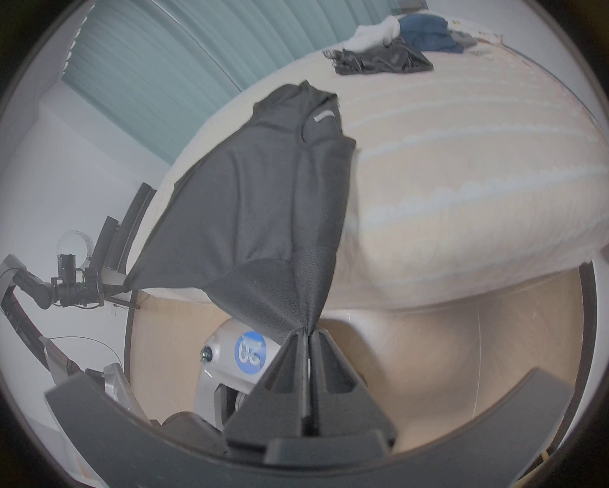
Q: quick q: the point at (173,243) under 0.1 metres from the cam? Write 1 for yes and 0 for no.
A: 0
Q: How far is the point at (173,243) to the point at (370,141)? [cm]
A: About 41.3 centimetres, straight-line.
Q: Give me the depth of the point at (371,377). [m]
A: Approximately 0.393 metres.
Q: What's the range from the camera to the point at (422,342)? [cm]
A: About 37.2 centimetres.
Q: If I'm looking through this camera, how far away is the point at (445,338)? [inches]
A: Somewhere near 13.4 inches.
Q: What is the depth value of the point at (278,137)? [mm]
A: Roughly 257 millimetres from the viewpoint.
